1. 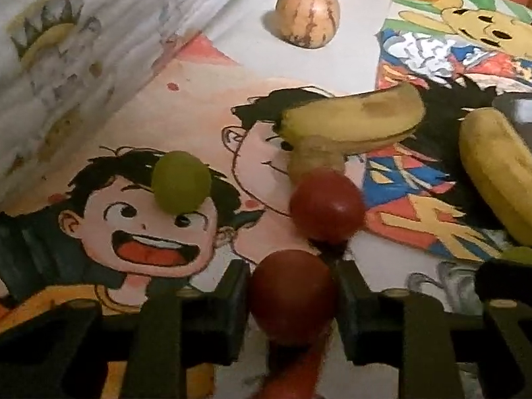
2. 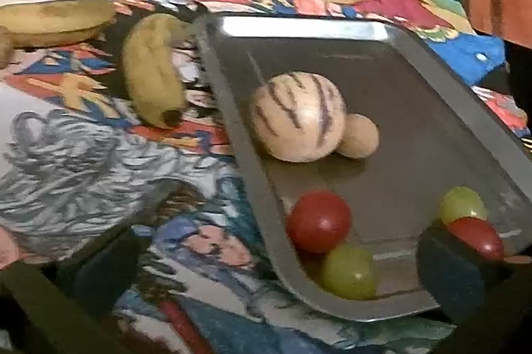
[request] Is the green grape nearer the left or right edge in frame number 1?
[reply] left
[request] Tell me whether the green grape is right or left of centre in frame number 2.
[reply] right
